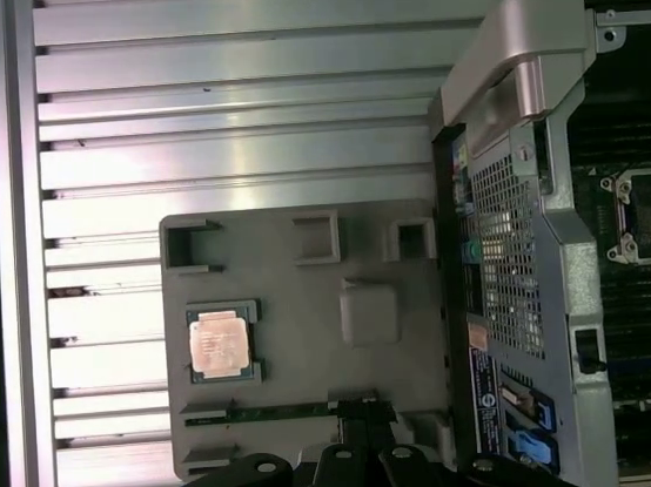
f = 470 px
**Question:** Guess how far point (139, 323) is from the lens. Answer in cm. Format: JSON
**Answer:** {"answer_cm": 37.4}

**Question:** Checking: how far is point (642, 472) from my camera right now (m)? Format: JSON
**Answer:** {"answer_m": 0.344}

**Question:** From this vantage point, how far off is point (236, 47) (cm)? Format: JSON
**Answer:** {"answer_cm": 38.3}

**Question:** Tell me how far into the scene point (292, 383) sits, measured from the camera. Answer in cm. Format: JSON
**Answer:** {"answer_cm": 36.6}

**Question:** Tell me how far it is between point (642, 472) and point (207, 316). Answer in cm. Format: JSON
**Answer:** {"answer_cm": 35.2}

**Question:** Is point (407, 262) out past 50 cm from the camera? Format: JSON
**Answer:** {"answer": false}

